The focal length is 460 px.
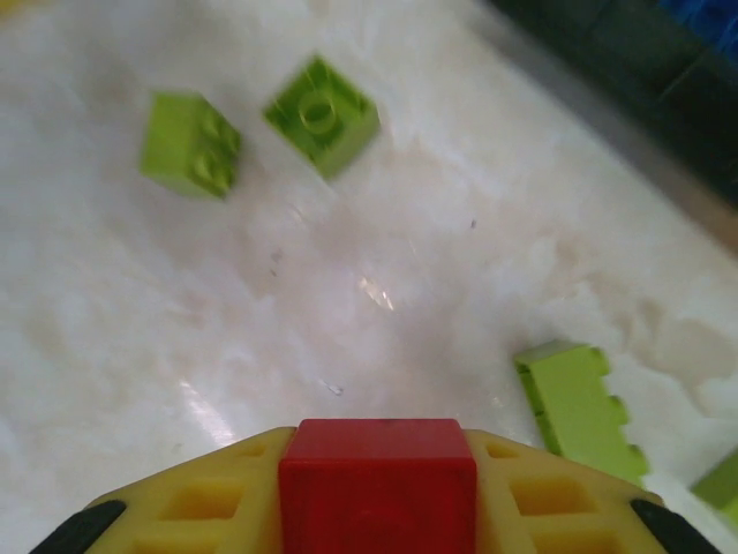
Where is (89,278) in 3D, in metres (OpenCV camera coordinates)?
(-0.121, -0.001, 0.195)

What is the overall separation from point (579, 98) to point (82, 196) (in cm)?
21.3

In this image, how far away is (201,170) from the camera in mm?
164

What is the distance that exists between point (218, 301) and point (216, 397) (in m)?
0.039

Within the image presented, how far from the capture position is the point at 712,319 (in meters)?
0.163

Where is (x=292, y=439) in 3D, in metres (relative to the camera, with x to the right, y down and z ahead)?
(-0.013, 0.027, 0.077)

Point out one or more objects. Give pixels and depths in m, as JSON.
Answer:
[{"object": "red lego", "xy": [377, 485], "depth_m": 0.068}]

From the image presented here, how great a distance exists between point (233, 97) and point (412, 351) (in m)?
0.131

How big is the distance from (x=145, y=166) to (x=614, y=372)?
18.6cm

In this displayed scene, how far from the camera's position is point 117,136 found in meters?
0.200

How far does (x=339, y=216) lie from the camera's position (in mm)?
184

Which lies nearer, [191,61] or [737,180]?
[737,180]

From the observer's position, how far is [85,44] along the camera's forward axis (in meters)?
0.206

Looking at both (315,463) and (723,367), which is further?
(723,367)

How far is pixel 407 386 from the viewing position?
0.174 metres

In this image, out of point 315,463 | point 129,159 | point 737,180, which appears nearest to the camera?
point 315,463

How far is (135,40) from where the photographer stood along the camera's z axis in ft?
0.667

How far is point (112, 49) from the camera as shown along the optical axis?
20.4 cm
